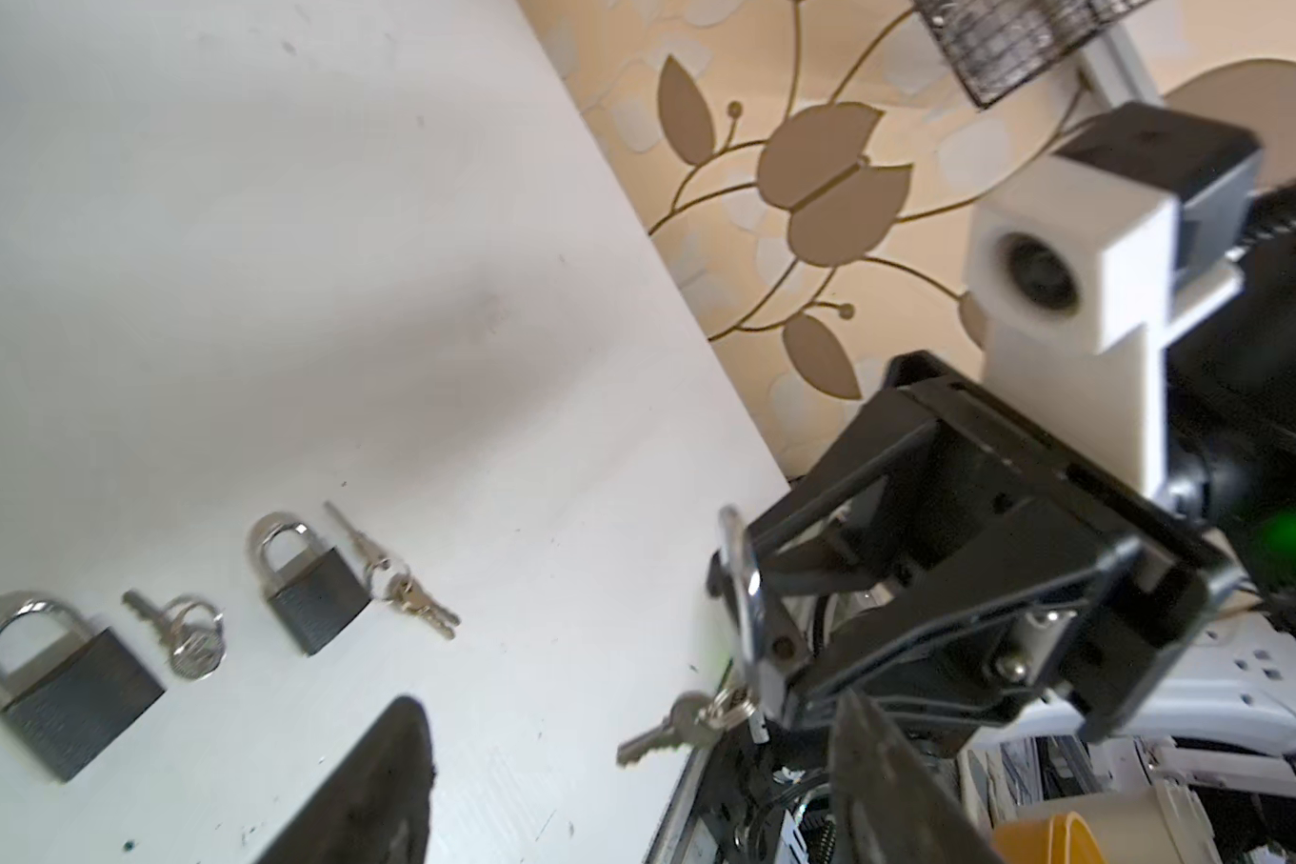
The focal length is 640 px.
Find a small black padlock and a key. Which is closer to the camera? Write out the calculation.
Small black padlock: pixel (317, 600), depth ≈ 26.4 cm
Key: pixel (406, 596), depth ≈ 30.0 cm
Depths: 26.4 < 30.0
Closer to the camera: small black padlock
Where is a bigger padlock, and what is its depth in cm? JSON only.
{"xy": [82, 704], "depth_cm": 19.8}
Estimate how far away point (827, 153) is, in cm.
65.1
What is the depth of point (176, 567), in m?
0.241
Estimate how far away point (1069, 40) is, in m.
0.509
